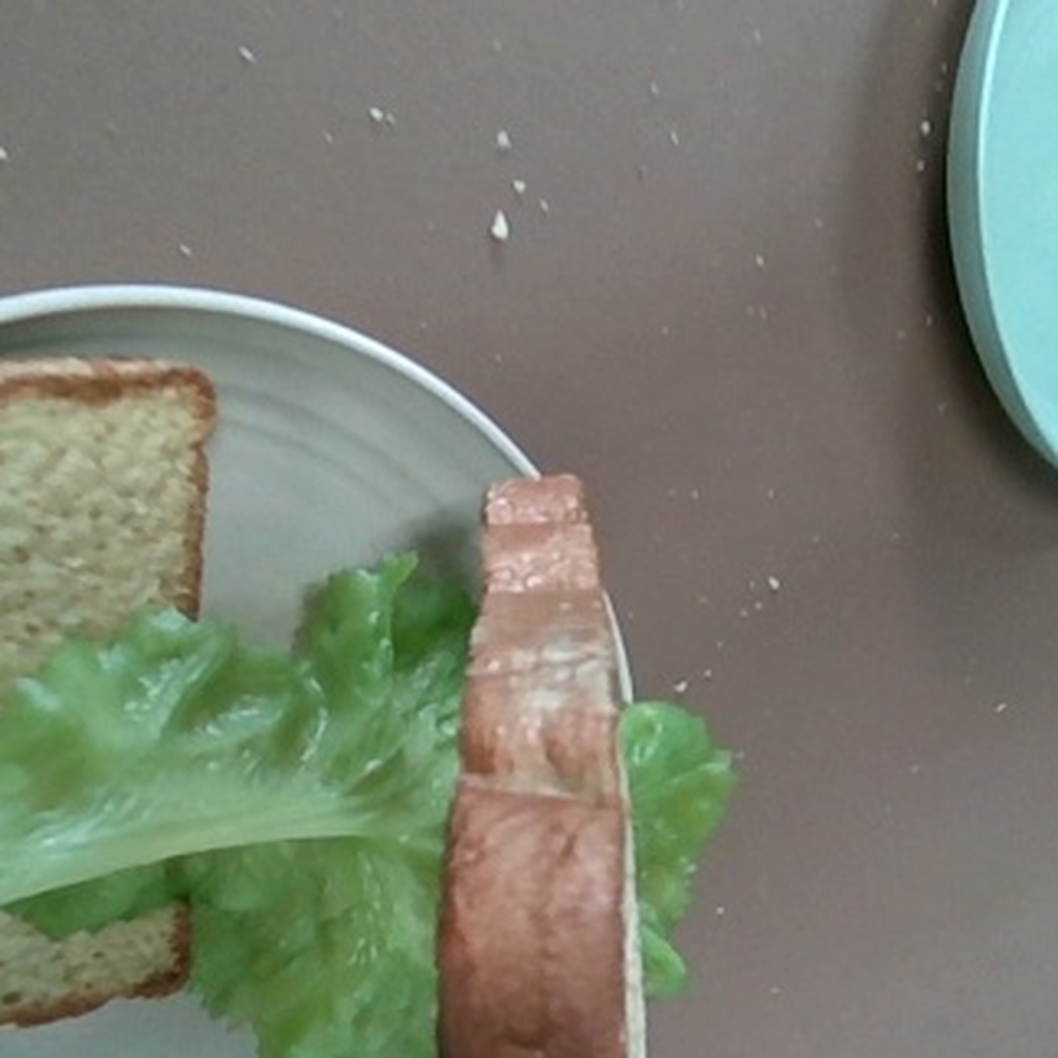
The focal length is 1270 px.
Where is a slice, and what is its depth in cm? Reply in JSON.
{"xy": [542, 1023], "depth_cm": 11.4}
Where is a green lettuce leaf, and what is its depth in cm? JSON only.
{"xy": [178, 761], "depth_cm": 20.3}
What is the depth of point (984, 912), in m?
0.435
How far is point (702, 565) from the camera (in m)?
0.326
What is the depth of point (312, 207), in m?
0.246
